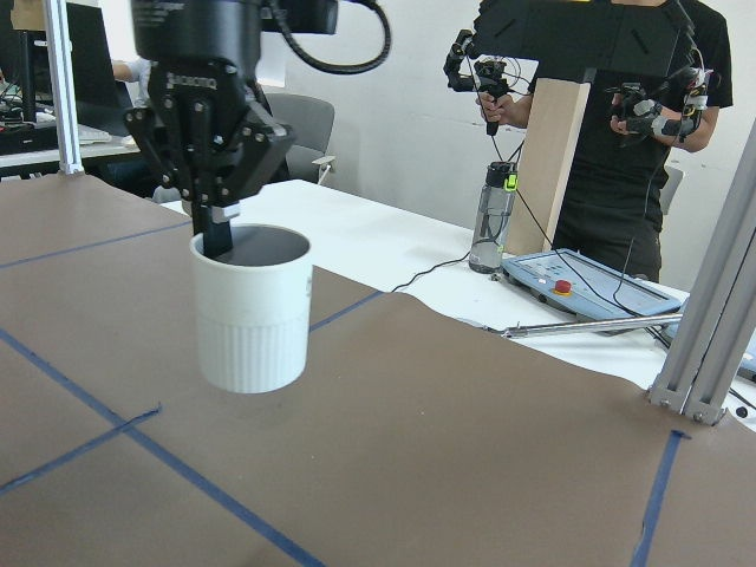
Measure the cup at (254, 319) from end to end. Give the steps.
Real size ≈ 11.7 cm
Endpoints: (248, 226), (260, 392)
Apparent size = √((260 - 248)² + (392 - 226)²) = 166 px
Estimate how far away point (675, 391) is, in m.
0.564
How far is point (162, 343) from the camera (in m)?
0.608
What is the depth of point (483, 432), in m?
0.522
